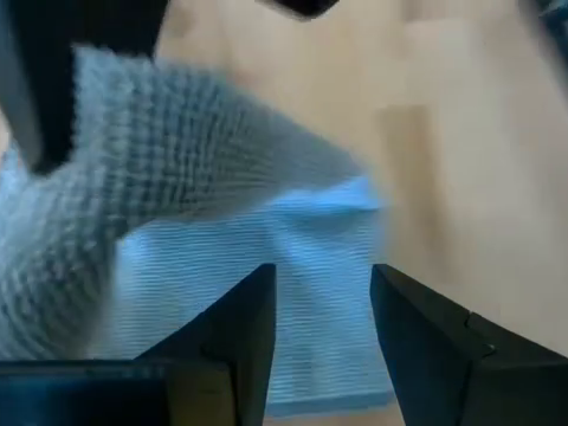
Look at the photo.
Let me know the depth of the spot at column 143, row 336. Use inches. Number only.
7.1
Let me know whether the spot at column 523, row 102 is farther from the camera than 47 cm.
nope
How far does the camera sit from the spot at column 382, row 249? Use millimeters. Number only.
205
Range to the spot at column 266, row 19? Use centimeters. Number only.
26.1
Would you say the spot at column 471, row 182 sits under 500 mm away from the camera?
yep
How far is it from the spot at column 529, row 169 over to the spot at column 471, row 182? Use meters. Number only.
0.039
